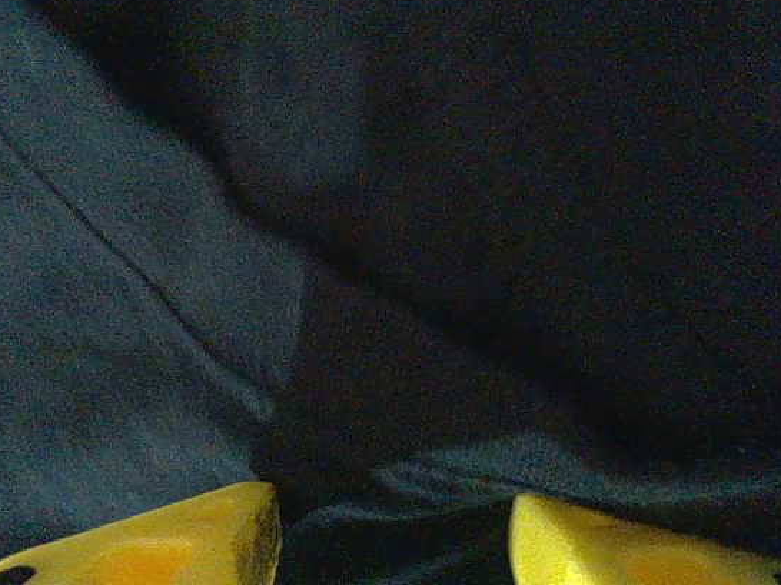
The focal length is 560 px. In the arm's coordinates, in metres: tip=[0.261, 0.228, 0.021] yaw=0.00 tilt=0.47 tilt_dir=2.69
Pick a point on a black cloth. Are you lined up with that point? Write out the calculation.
Black cloth: at (408, 252)
Going straight down, the gripper lands at: (403, 511)
Offset right in the picture ≈ -0.001 m
Offset up in the picture ≈ 0.043 m
Picture right, in the arm's axes = (cos(yaw), sin(yaw)) = (cos(0.00), sin(0.00)) = (1.000, 0.000)
Picture up, in the arm's axes = (-sin(yaw), cos(yaw)) = (0.000, 1.000)
Move = offset right × picture right + offset up × picture up = -0.001 × (1.000, 0.000) + 0.043 × (0.000, 1.000) = (-0.001, 0.043) m
New position = tip + move = (0.261, 0.228) + (-0.001, 0.043) = (0.260, 0.271) m
Length of the move = √((-0.001)² + 0.043²) = 0.043 m
Lined up (within 0.02 m)? 0.043 ≥ 0.02, so no
